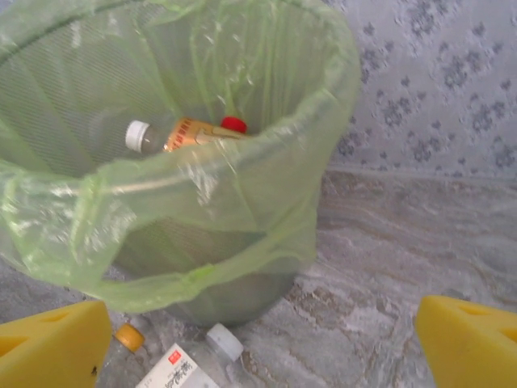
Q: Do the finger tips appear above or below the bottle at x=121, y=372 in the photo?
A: Above.
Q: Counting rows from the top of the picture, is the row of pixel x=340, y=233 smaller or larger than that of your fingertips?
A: Smaller.
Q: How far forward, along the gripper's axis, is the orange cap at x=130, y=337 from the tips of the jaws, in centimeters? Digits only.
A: 16.2
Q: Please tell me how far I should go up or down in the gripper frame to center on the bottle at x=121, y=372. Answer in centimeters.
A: down by 25.3
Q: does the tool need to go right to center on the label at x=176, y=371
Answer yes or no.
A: No.
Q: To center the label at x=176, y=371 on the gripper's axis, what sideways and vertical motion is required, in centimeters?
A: left by 8.0 and down by 20.7
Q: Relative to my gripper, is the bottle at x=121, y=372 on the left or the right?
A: left
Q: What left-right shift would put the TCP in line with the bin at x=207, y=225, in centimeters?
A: left by 2.7
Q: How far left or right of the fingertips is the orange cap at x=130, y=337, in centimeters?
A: left by 13.5
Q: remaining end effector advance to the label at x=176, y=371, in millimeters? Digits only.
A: 128
